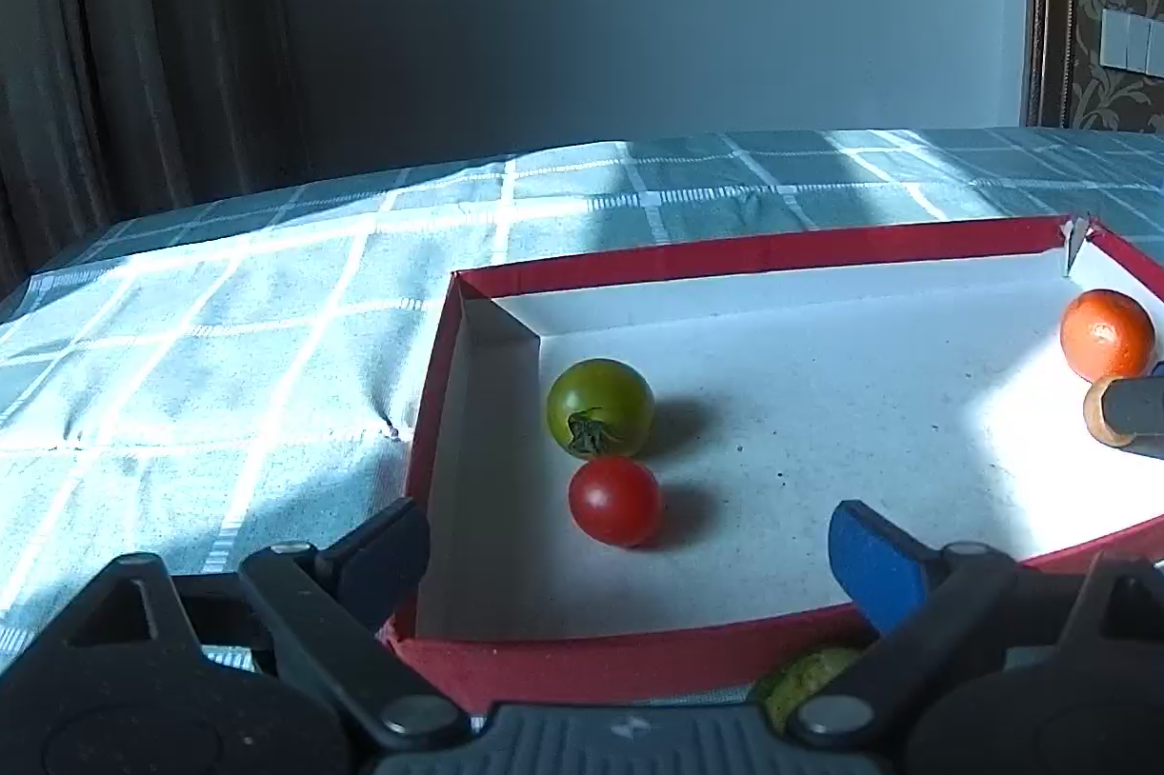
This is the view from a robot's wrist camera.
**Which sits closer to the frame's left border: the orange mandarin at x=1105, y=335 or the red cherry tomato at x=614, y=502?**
the red cherry tomato

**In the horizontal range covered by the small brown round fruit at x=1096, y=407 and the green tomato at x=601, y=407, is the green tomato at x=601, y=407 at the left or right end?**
left

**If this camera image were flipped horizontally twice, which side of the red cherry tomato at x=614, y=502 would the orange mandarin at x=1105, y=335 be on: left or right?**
right

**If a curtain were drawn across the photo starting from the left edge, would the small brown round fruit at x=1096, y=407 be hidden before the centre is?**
no

